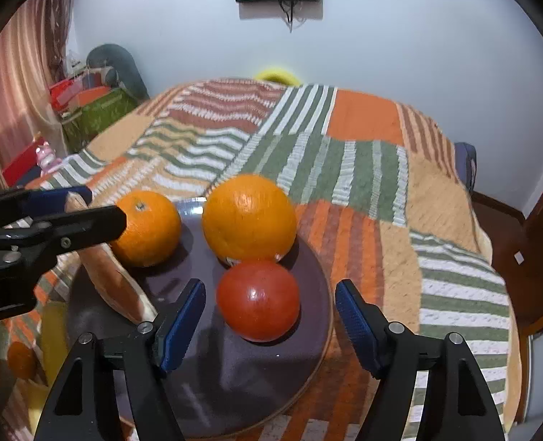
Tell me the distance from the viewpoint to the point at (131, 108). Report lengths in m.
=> 1.168 m or so.
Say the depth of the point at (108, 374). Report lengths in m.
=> The camera is 0.049 m from the point at (108, 374).
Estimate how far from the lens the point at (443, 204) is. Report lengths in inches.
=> Close to 8.5 in.
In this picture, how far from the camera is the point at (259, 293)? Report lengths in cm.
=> Looks like 10.9 cm.
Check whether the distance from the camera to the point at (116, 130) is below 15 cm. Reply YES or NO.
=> NO
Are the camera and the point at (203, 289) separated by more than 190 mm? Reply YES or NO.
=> NO
